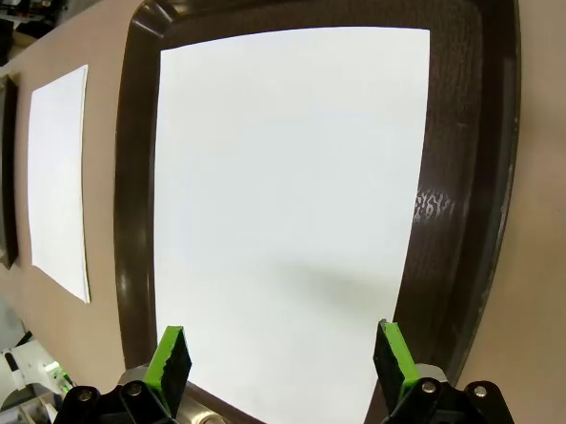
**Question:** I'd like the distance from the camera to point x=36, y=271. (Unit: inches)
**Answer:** 19.4 inches

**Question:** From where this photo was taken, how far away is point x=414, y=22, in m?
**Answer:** 0.162 meters

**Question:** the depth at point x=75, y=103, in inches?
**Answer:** 14.0 inches

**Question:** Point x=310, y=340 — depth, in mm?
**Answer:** 217 millimeters

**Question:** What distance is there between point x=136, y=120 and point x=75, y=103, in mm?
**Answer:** 165 millimeters

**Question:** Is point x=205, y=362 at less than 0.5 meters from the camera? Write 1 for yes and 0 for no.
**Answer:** 1

